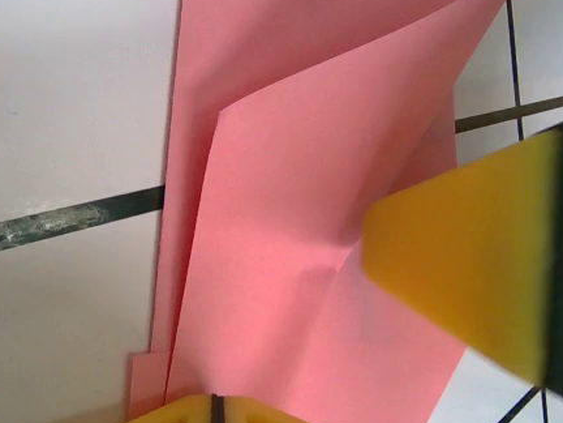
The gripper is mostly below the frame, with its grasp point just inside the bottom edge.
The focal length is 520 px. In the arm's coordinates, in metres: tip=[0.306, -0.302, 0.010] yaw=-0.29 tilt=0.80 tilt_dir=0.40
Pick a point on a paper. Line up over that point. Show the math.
Paper: at (317, 179)
Where the gripper would land: (207, 417)
Gap right in the image ≈ 0.027 m
Gap up in the image ≈ 0.046 m
Image right, in the arm's axes = (cos(yaw), sin(yaw)) = (cos(-0.29), sin(-0.29)) = (0.958, -0.286)
Image up, in the arm's axes = (-sin(yaw), cos(yaw)) = (0.286, 0.958)
Move = gap right × image right + gap up × image up = 0.027 × (0.958, -0.286) + 0.046 × (0.286, 0.958) = (0.039, 0.036) m
New position = tip + move = (0.306, -0.302) + (0.039, 0.036) = (0.345, -0.266) m
Length of the move = √(0.039² + 0.036²) = 0.053 m
Lined up before moving (within 0.02 m)? 0.053 ≥ 0.02, so no
